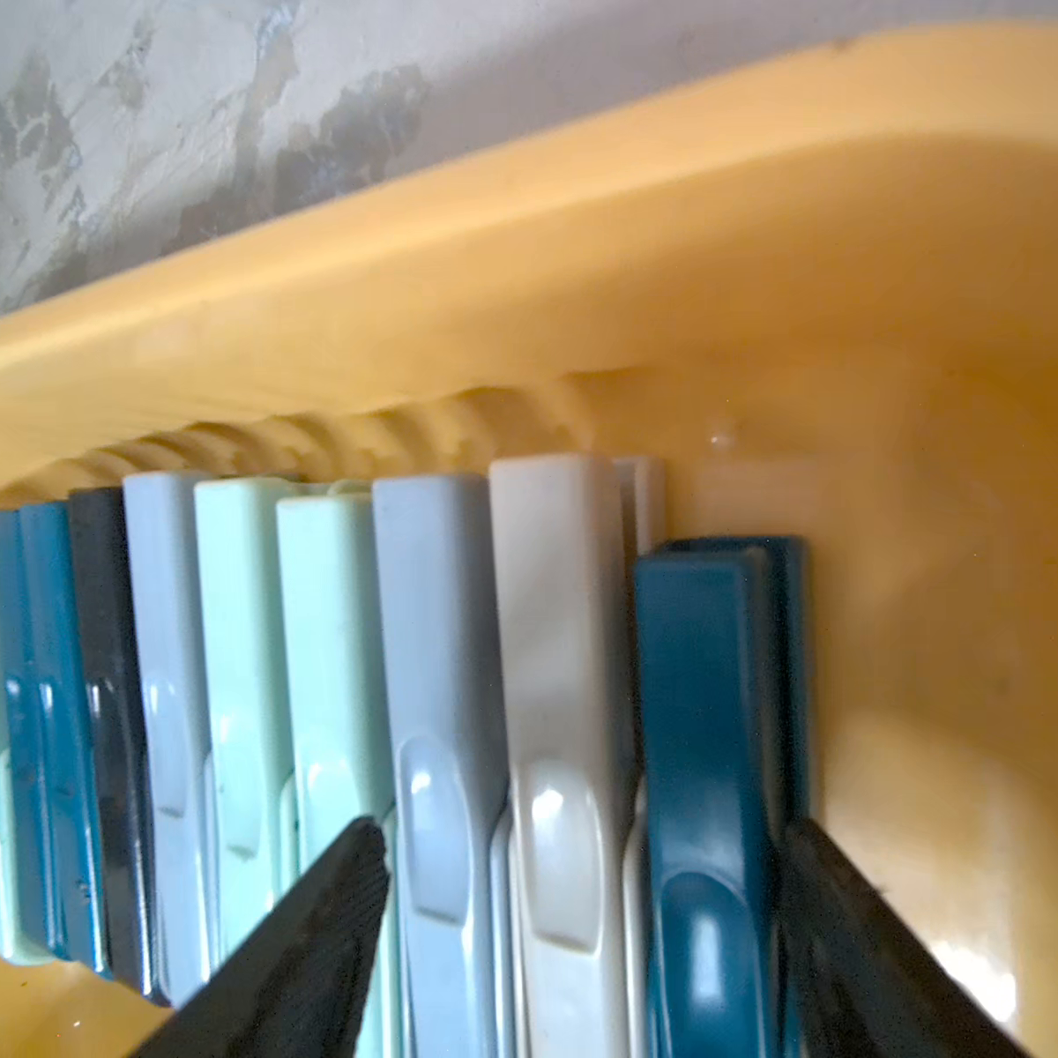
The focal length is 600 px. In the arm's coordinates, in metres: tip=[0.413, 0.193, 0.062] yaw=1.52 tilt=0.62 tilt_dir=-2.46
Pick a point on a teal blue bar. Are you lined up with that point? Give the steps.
Teal blue bar: at (707, 733)
Going straight down, the gripper lands at: (587, 862)
Offset right in the image ≈ 0.019 m
Offset up in the image ≈ 0.022 m
Image right, in the arm's axes = (cos(yaw), sin(yaw)) = (cos(1.52), sin(1.52)) = (0.051, 0.999)
Image up, in the arm's axes = (-sin(yaw), cos(yaw)) = (-0.999, 0.051)
Move = offset right · image right + offset up · image up = 0.019 · (0.051, 0.999) + 0.022 · (-0.999, 0.051) = (-0.021, 0.020) m
New position = tip + move = (0.413, 0.193) + (-0.021, 0.020) = (0.392, 0.213) m
Length of the move = √((-0.021)² + 0.020²) = 0.029 m
Lined up (within 0.02 m)? 0.029 ≥ 0.02, so no
